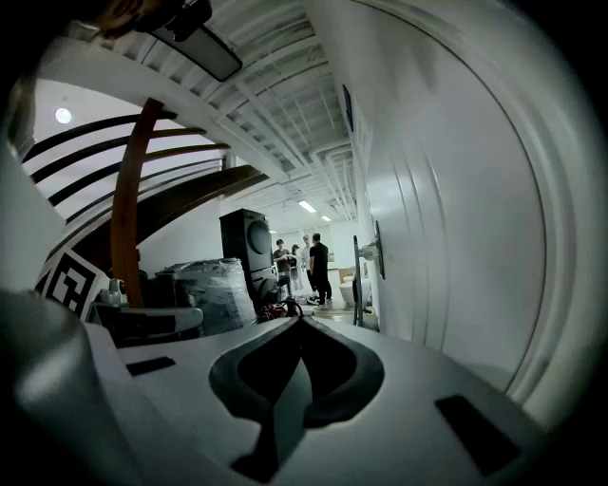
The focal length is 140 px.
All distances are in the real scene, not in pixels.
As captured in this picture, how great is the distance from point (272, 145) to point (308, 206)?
2.042 metres

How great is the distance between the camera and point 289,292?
3017 millimetres

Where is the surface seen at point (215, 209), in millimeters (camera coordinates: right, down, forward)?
(-1834, -747, 2710)

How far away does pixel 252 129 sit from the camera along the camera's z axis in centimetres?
140.2

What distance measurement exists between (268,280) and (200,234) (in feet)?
5.372

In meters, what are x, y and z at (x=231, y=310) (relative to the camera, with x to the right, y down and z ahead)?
(-0.587, 0.547, 1.057)

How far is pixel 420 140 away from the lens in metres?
0.164

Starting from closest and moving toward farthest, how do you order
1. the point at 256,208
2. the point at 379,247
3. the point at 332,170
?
the point at 379,247, the point at 332,170, the point at 256,208

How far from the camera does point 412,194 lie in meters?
0.253

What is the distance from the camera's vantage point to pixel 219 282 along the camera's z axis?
103.5 centimetres

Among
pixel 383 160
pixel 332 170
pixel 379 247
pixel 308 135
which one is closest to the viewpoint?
pixel 383 160

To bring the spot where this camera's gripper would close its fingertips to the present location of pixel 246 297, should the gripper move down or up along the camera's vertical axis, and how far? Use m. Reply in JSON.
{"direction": "down", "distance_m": 0.458}

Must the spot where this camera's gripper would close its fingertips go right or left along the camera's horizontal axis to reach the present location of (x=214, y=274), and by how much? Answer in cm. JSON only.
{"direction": "left", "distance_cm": 68.2}

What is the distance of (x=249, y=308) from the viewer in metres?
1.265

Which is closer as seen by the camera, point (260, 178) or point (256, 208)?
point (260, 178)

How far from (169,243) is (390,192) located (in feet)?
9.176

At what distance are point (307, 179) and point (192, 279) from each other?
2.760 meters

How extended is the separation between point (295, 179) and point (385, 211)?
217.5 cm

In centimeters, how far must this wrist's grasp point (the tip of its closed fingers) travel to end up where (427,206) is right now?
27.8

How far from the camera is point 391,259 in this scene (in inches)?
20.89

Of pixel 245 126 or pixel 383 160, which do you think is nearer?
pixel 383 160

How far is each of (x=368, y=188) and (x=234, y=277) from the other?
49.29 inches

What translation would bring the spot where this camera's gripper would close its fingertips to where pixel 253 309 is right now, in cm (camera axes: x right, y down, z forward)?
(-49.2, 60.9, 123.7)

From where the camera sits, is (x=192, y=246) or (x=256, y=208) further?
(x=256, y=208)

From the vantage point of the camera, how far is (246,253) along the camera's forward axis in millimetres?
1691

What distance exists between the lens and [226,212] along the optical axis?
303.1 cm

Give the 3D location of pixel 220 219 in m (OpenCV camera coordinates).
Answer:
(-1.146, -0.353, 1.850)
